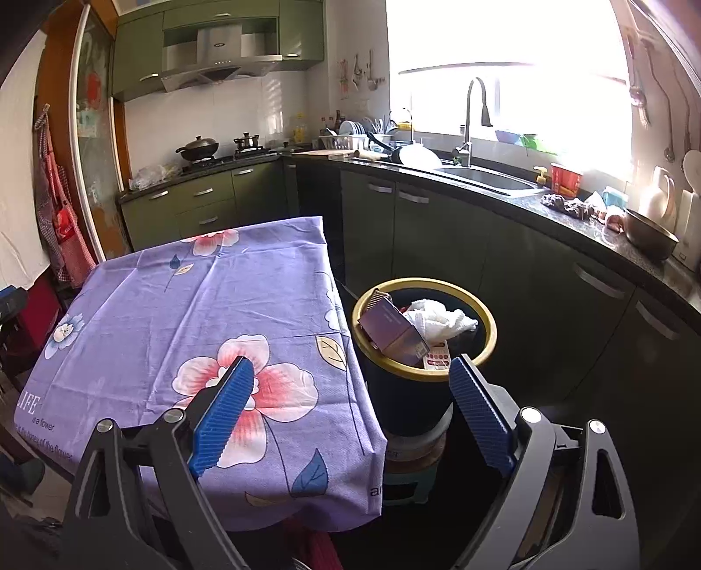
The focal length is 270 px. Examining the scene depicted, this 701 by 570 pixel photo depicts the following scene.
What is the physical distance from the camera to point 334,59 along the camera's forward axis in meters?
1.613

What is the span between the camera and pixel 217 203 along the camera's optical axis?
1.713 m

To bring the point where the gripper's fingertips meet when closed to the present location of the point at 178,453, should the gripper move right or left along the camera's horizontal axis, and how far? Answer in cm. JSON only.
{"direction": "left", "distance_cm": 4.7}

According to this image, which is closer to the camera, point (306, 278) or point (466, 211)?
point (306, 278)

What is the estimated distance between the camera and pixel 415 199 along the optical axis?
80.2 centimetres

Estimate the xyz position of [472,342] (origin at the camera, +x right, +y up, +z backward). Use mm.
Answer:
(209, -88, -411)

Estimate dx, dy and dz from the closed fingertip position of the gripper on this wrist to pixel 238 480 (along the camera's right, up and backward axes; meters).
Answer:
(-0.092, -0.123, -0.041)

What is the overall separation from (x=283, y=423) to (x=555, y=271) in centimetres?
61.4

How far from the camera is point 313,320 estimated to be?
1.126 ft

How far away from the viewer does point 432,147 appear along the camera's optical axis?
4.223 feet

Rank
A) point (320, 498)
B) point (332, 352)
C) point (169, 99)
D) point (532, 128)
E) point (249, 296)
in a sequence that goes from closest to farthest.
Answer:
point (320, 498), point (332, 352), point (249, 296), point (532, 128), point (169, 99)

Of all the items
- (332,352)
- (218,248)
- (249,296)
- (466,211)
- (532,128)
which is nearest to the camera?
(332,352)

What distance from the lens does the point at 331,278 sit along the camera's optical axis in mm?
427

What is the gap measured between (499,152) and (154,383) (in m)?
1.394

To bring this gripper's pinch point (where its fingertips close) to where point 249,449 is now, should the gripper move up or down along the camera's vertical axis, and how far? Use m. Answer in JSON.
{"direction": "down", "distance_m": 0.105}

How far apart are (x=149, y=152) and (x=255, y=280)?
2.196 meters

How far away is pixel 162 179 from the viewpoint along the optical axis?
1603 mm

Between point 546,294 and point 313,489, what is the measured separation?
2.063 ft

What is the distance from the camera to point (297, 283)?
420 millimetres

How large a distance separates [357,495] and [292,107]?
2685 millimetres

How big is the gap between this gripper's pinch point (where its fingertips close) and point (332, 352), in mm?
171

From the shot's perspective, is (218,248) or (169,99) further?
(169,99)

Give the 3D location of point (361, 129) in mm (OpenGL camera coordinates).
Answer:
(93, 1081, -1591)

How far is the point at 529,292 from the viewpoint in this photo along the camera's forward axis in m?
0.565

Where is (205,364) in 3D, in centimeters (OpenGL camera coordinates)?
(-16.8, -8.8, -27.9)

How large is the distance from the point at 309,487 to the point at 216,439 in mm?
149

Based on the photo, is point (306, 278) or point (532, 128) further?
point (532, 128)
